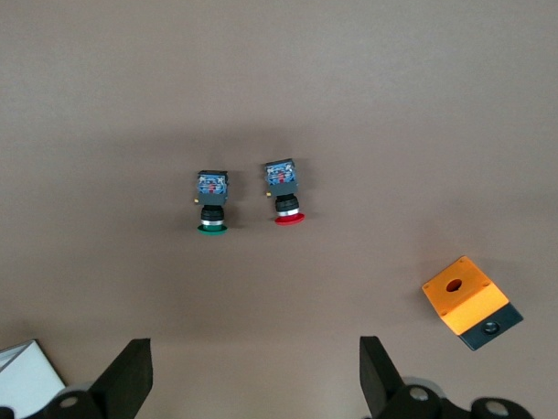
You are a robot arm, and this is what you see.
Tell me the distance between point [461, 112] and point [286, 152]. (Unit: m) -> 0.210 metres
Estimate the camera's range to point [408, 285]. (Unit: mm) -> 485 millimetres
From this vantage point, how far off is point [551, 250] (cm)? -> 45.7 centimetres
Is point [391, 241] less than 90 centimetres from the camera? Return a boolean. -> true
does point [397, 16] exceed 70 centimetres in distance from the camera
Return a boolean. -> false
